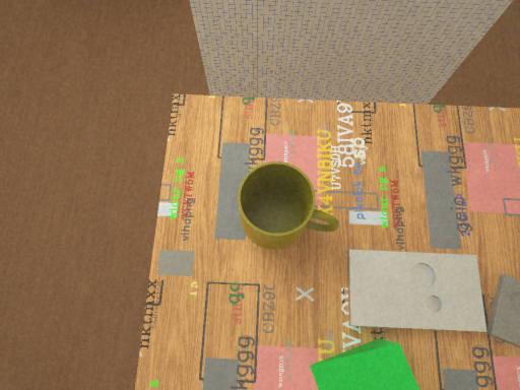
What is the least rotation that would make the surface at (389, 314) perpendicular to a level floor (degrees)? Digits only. 90
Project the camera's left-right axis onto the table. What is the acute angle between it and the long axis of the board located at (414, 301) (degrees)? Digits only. 2
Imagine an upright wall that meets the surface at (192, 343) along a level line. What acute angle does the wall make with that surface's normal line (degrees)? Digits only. 0
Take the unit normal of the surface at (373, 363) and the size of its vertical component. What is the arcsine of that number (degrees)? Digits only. 52
